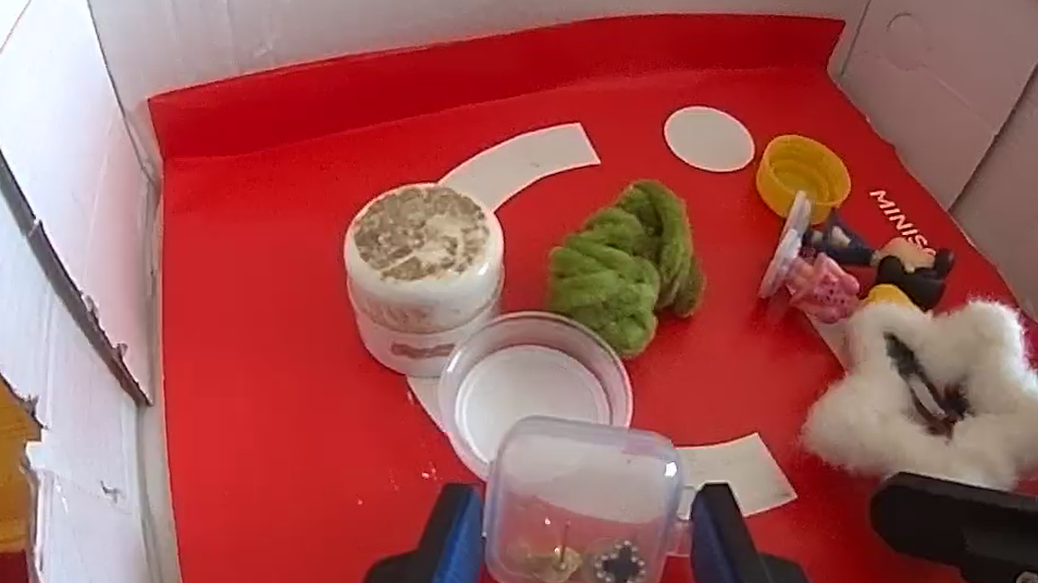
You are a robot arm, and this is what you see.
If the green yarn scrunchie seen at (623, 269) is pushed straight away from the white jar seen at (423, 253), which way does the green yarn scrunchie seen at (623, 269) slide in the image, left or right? right
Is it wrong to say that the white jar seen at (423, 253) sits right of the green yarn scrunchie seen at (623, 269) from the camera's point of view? yes
